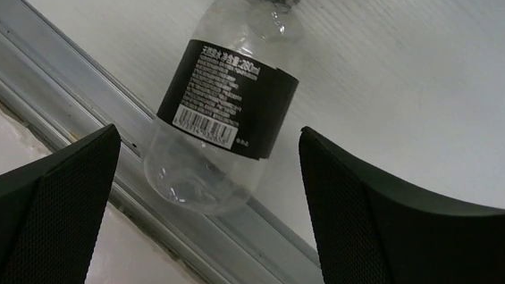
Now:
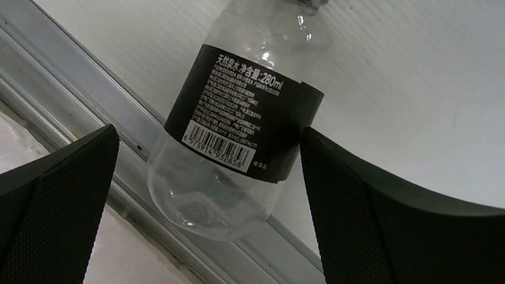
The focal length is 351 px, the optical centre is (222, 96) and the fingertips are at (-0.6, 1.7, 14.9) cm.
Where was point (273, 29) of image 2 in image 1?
[250, 23]
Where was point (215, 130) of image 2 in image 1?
[201, 111]
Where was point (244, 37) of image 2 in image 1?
[225, 30]
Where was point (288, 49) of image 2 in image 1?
[263, 40]
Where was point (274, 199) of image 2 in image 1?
[257, 176]
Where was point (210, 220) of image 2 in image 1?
[200, 196]
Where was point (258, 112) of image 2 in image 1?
[239, 94]
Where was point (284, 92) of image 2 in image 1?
[261, 77]
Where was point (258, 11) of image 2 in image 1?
[237, 8]
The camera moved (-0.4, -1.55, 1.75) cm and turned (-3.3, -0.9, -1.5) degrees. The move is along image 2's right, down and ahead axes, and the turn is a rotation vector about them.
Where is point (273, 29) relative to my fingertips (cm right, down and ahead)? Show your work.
Match in image 1: (250, 23)
Lens distortion: small
Corrected for the turn = (250, 23) rotated by (3.3, 0.9, 1.5) degrees = (258, 2)
Disparity in y = 2 - 29 = -27 px
Pixels from centre = 2 - 96 = -94 px
Depth = (focal length * move down - pixels from centre * move ahead) / disparity = (351 * (-1.55) - (-94) * 1.75) / (-27) = (-544.05 - (-164.5)) / (-27) = -379.55 / (-27) = 14.1 cm
Right of the camera = (x - centre x) * depth / focal length = (273 - 222) * 14.1 / 351 = 2.0 cm
Down from the camera = (y - centre y) * depth / focal length = (29 - 96) * 14.1 / 351 = -2.7 cm
From the fingertips = (right, down, depth) - fingertips = (2.0, -2.7, 14.1) - (-0.6, 1.7, 14.9) = (2.6, -4.4, -0.8) cm
Is that point where the fingertips would close? no
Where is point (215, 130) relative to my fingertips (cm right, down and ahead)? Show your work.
Match in image 1: (201, 111)
Lens distortion: small
Corrected for the turn = (201, 111) rotated by (3.3, 0.9, 1.5) degrees = (206, 90)
Disparity in y = 90 - 130 = -40 px
Pixels from centre = 90 - 96 = -6 px
Depth = (focal length * move down - pixels from centre * move ahead) / disparity = (351 * (-1.55) - (-6) * 1.75) / (-40) = (-544.05 - (-10.5)) / (-40) = -533.55 / (-40) = 13.3 cm
Right of the camera = (x - centre x) * depth / focal length = (215 - 222) * 13.3 / 351 = -0.3 cm
Down from the camera = (y - centre y) * depth / focal length = (130 - 96) * 13.3 / 351 = 1.3 cm
From the fingertips = (right, down, depth) - fingertips = (-0.3, 1.3, 13.3) - (-0.6, 1.7, 14.9) = (0.3, -0.4, -1.6) cm
Is that point where the fingertips would close? maybe
